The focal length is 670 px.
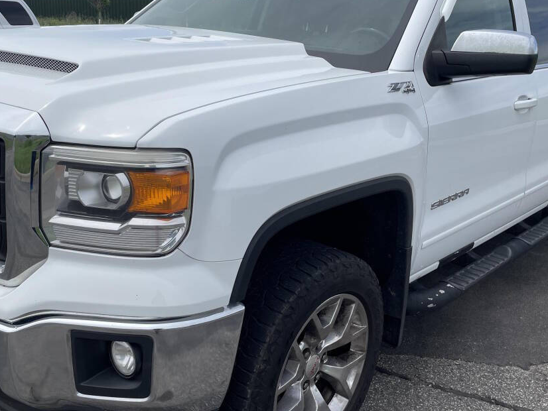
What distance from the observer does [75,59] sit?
2072mm

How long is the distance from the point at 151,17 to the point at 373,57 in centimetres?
156

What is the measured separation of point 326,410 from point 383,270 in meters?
0.62

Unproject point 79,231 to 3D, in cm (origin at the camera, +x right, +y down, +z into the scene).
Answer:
(-53, 7, 180)

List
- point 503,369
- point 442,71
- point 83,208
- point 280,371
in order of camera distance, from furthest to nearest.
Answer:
point 503,369
point 442,71
point 280,371
point 83,208

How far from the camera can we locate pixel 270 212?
6.58 ft

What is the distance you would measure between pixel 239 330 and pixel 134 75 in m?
0.84

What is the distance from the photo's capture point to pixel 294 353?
232 centimetres

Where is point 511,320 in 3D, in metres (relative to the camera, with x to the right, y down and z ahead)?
(1.36, 0.66, 3.95)

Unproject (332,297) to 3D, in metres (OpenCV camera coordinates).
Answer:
(0.20, 0.31, 2.32)

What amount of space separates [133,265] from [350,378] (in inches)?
45.9

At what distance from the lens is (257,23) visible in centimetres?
333

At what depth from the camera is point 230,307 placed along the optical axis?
6.35ft

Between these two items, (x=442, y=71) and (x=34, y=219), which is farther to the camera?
(x=442, y=71)

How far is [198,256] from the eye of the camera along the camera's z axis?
1.84m

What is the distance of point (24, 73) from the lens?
6.82ft

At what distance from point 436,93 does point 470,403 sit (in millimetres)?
1381

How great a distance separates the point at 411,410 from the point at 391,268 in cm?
68

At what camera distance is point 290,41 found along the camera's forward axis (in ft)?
10.0

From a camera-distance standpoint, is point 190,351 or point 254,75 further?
point 254,75

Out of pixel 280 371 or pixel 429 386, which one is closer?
pixel 280 371

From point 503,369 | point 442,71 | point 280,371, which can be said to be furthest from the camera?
point 503,369

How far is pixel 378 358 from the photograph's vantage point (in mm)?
3386
